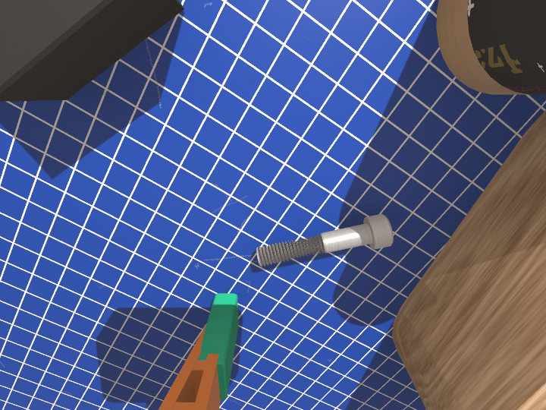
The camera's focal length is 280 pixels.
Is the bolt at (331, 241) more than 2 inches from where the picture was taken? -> Yes.
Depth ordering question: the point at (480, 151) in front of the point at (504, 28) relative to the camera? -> No.
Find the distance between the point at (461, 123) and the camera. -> About 3.9 inches.
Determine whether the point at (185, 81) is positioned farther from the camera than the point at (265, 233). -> No.
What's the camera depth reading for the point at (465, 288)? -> About 4.0 inches.
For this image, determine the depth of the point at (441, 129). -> About 3.9 inches.
